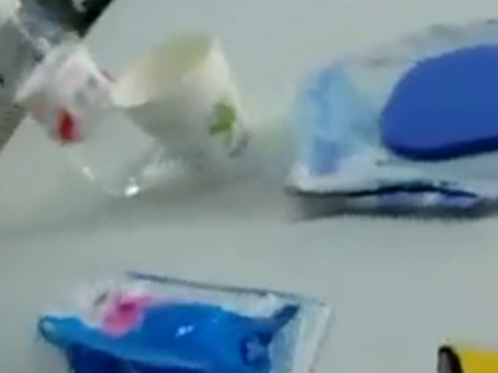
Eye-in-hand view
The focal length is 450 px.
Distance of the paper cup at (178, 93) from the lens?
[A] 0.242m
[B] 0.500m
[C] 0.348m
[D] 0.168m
A
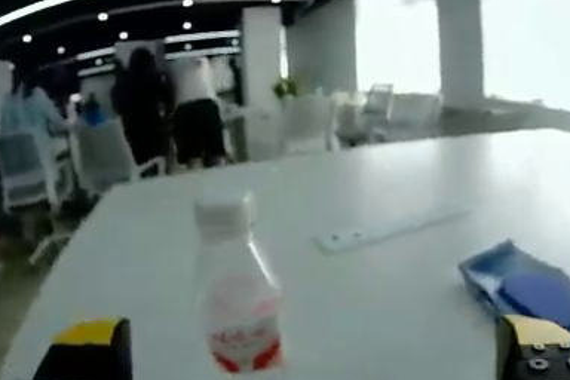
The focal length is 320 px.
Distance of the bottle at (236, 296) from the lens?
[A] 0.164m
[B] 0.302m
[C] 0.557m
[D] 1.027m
A
